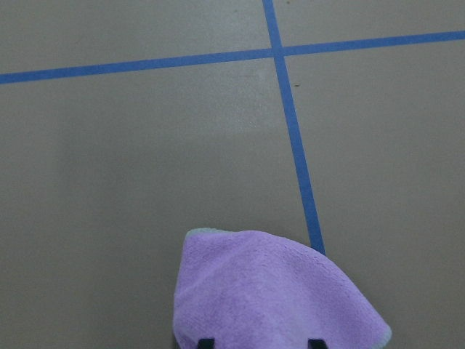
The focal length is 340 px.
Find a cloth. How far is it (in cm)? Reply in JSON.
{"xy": [272, 295], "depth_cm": 20.9}
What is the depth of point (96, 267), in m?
0.256
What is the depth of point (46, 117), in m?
0.290
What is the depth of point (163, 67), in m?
0.309
